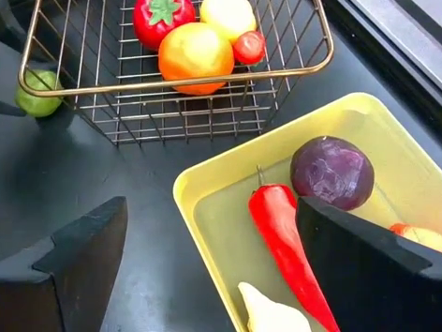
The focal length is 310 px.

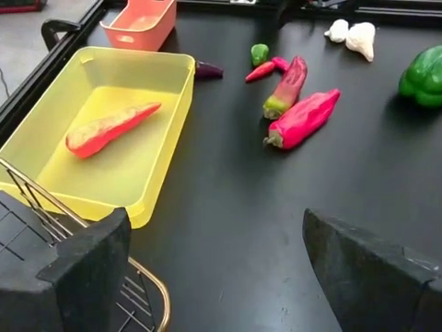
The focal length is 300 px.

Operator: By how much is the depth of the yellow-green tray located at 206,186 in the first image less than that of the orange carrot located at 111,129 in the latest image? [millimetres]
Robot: 130
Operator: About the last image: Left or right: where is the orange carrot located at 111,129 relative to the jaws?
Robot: left
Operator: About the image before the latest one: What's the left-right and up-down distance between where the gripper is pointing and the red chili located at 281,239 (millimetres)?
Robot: right by 62 / down by 91
